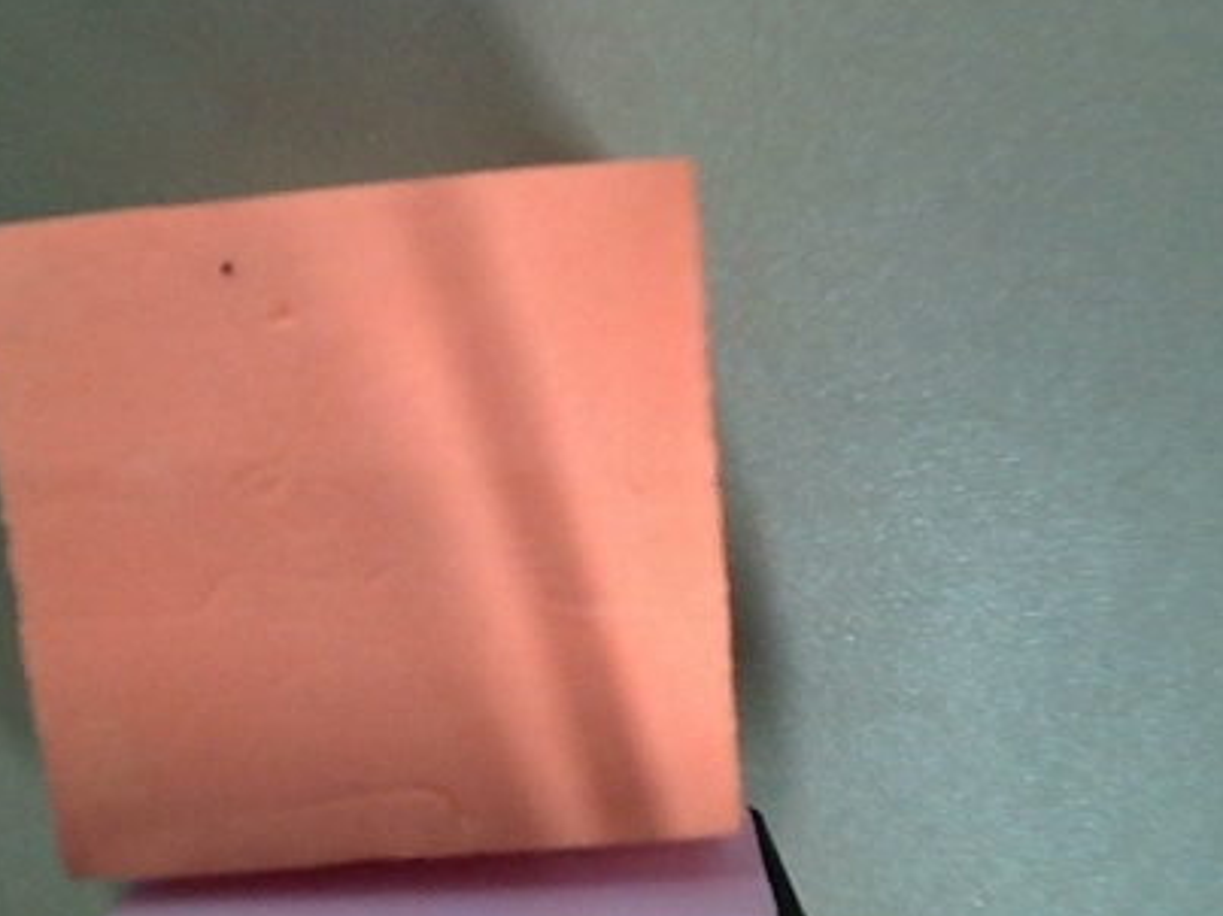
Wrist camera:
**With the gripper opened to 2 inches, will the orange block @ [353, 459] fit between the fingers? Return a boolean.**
False

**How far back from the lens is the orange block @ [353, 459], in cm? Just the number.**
10.0

